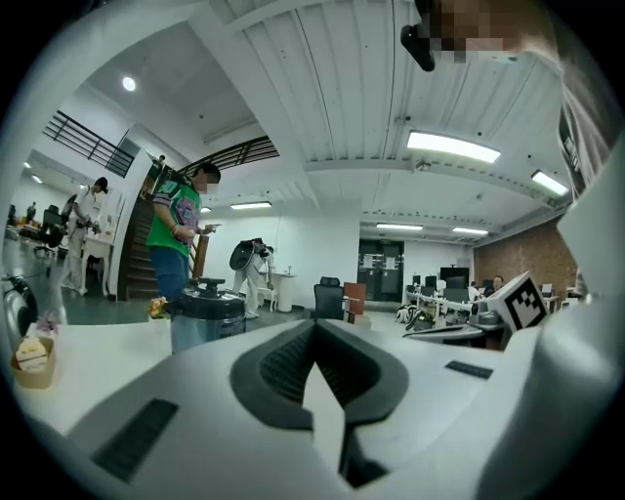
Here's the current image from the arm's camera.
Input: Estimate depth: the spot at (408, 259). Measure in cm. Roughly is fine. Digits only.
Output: 449
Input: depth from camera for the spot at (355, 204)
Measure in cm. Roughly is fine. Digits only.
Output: 321
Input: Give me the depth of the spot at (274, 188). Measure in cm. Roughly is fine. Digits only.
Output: 312
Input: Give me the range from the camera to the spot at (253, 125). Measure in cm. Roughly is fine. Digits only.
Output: 437
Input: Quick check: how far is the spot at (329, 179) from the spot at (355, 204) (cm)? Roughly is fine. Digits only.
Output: 95
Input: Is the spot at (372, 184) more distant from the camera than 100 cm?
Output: yes
